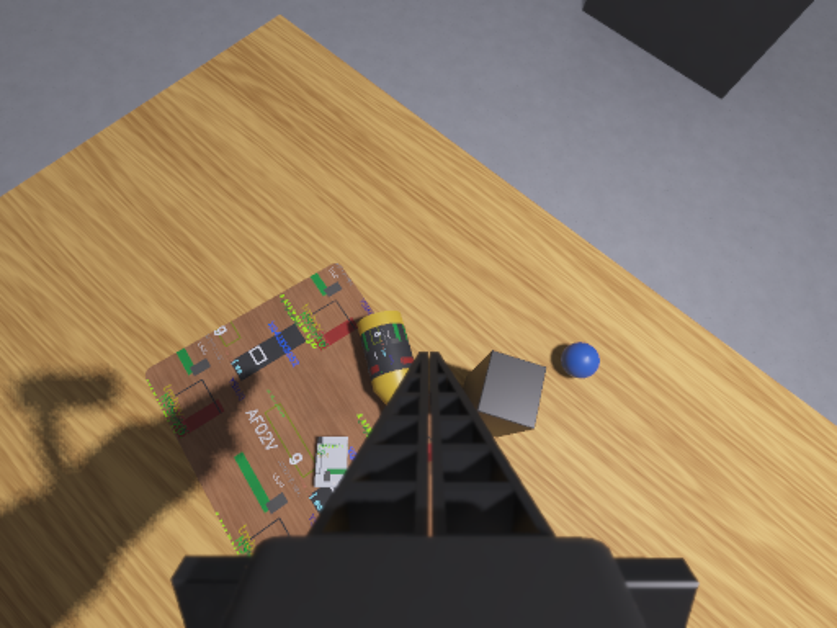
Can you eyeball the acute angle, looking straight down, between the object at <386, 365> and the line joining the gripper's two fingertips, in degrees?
About 74°
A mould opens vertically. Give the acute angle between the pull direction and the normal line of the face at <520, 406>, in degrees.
About 0°
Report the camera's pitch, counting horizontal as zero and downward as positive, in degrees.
About 70°
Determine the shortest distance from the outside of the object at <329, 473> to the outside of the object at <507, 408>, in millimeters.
About 118 millimetres
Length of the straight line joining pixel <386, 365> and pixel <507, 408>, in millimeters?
About 139 millimetres
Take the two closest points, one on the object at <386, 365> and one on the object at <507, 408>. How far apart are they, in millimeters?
About 43 millimetres
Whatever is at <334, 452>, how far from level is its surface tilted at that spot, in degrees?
About 0°
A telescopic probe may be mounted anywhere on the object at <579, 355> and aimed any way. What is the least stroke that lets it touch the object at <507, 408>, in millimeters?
About 68 millimetres
